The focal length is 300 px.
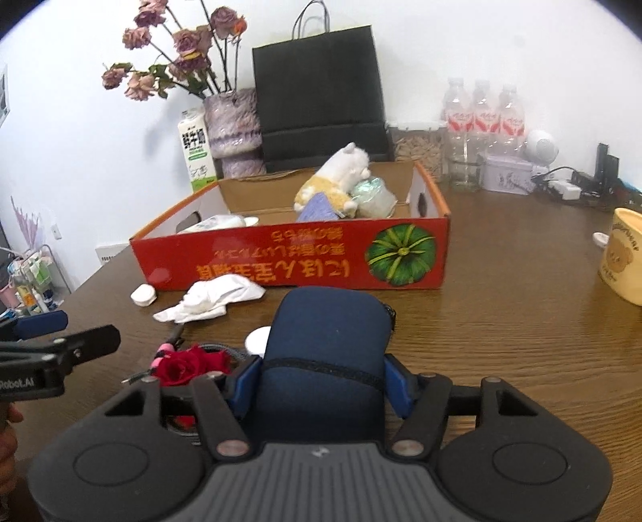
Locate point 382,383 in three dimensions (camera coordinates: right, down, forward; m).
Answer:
(0.026, 0.041, 0.124)

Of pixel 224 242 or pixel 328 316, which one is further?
pixel 224 242

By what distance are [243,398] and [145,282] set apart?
0.330 metres

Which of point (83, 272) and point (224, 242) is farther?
point (83, 272)

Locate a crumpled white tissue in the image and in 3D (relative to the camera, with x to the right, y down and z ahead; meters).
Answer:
(217, 299), at (-0.095, 0.009, 0.260)

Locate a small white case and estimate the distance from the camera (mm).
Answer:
(143, 295), 296 mm

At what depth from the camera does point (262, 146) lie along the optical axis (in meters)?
0.566

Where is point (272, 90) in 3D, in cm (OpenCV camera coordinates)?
(-9.9, -39.8, 49.5)

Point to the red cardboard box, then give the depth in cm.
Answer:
(289, 263), 26.4 cm

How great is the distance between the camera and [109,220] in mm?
949

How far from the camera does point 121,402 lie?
0.221ft

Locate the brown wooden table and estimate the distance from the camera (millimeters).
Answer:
(522,321), 207 millimeters

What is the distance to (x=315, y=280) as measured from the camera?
27.1cm

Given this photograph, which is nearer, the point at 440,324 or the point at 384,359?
the point at 384,359

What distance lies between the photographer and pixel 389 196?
1.232 feet

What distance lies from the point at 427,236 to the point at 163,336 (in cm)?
25.2

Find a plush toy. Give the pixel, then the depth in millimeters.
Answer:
[337,177], 366 millimeters

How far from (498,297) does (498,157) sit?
1.280 ft

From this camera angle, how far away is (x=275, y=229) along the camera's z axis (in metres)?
0.244

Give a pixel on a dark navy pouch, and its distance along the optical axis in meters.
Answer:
[325,361], 0.124 meters

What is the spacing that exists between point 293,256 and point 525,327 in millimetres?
207

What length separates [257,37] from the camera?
1.649ft

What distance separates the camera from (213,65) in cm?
49.8
